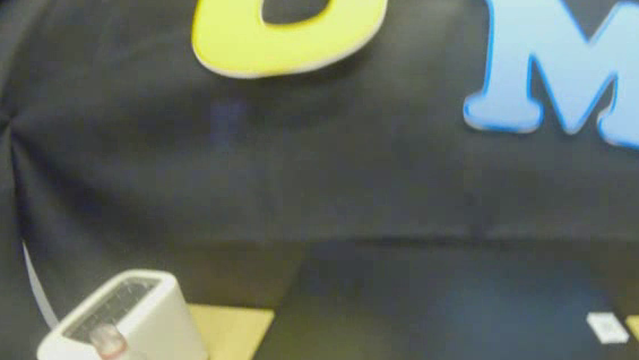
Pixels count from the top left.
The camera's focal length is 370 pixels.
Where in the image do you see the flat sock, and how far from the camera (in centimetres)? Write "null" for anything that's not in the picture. null
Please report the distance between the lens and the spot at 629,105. 43.7cm
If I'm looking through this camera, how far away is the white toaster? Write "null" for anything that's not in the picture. 40.5cm
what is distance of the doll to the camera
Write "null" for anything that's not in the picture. null
